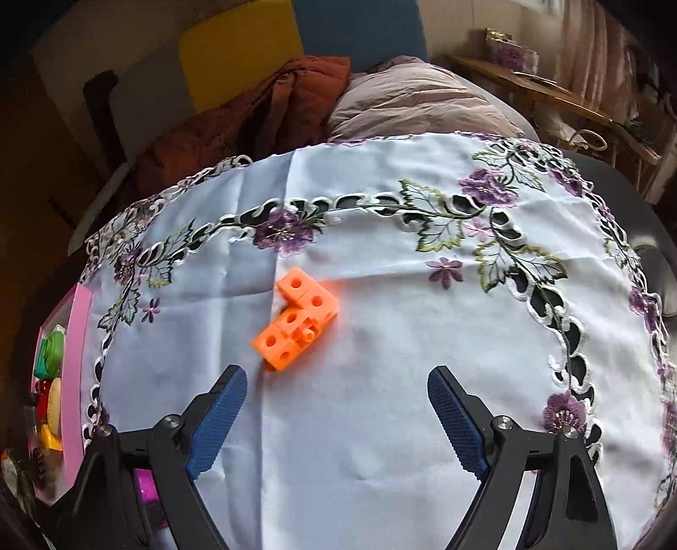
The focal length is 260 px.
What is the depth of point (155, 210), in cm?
30.8
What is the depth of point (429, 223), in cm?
21.0
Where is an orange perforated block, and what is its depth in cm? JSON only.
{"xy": [311, 308], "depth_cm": 16.7}
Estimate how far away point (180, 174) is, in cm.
45.1
